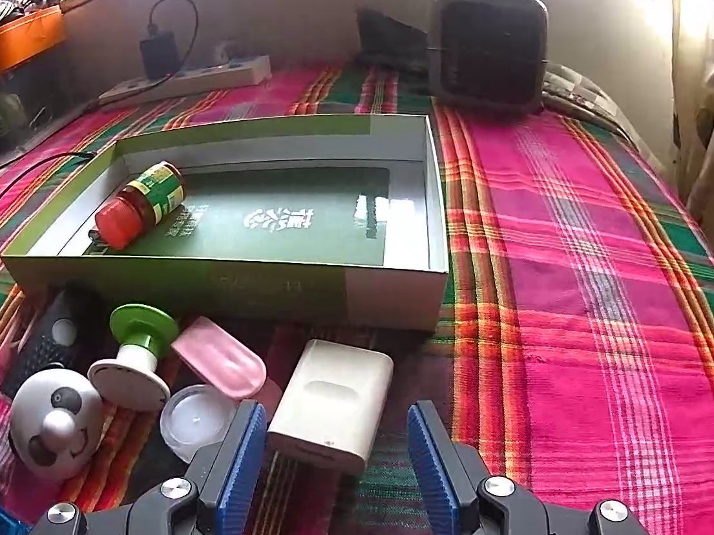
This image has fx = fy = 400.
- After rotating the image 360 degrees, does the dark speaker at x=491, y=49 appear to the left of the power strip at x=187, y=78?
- No.
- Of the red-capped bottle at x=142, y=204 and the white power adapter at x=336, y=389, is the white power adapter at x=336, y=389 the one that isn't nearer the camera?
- No.
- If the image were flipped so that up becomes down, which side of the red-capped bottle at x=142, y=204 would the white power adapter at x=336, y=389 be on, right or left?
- Right.
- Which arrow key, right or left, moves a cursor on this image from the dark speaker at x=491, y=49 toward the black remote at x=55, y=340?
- Left.
